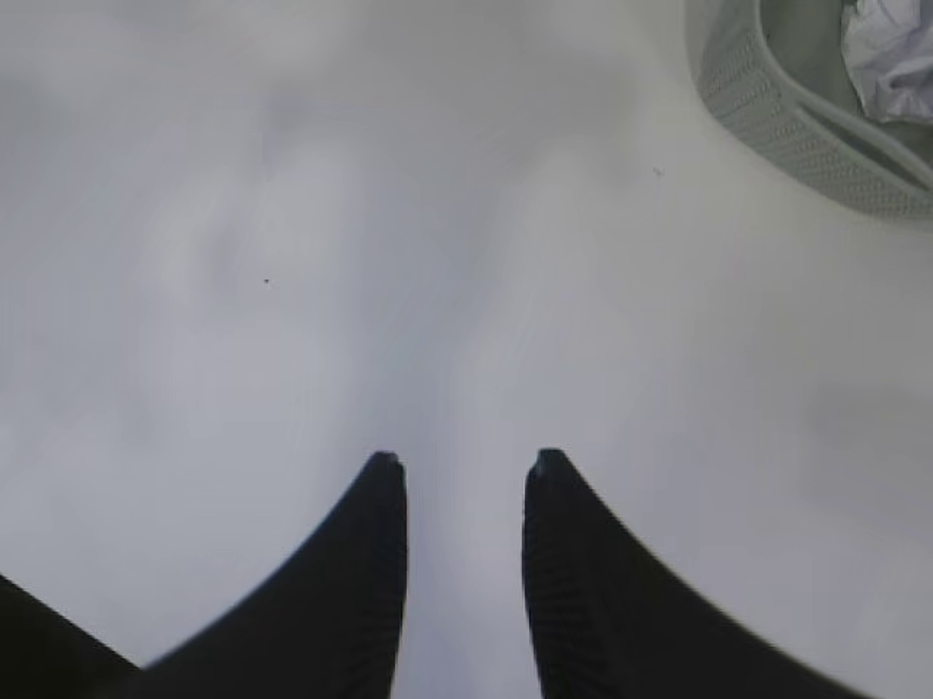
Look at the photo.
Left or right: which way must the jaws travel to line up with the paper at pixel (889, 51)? right
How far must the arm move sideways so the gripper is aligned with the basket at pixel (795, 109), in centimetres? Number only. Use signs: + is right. +12.8
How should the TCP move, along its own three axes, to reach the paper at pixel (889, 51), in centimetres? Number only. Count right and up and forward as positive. +20.2, +4.9, +24.9
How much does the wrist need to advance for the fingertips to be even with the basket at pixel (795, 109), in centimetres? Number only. 17.7
